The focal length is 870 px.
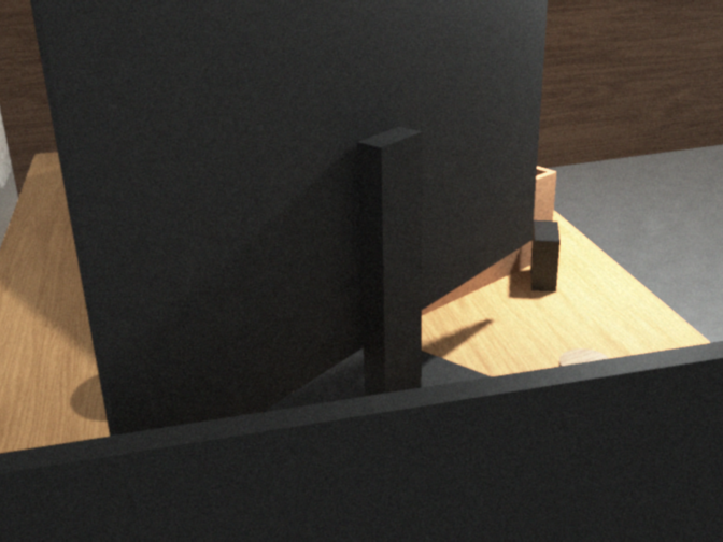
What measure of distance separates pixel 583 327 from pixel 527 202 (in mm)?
158

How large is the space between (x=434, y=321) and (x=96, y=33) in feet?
1.94

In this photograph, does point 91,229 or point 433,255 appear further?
point 433,255

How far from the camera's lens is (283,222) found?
25.95 inches

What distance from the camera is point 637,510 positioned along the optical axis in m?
0.61

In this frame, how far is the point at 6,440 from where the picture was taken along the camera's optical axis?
0.82 meters

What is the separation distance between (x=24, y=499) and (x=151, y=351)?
129mm

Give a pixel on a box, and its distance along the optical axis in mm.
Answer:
(544, 256), 1047 mm

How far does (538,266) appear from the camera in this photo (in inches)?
41.49

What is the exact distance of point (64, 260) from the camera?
1190 mm

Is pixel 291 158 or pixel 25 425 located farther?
pixel 25 425

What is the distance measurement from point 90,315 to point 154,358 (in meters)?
0.06

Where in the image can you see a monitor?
[285, 188]

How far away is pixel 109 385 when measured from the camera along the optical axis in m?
0.57

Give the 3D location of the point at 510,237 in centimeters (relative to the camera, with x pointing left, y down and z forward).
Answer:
(-16.5, -3.7, 95.1)

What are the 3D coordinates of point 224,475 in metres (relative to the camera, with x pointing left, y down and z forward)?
(0.081, 0.122, 0.521)

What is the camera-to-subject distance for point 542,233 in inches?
41.57

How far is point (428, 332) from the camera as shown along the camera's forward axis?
98.2cm

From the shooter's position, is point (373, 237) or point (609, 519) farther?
point (373, 237)
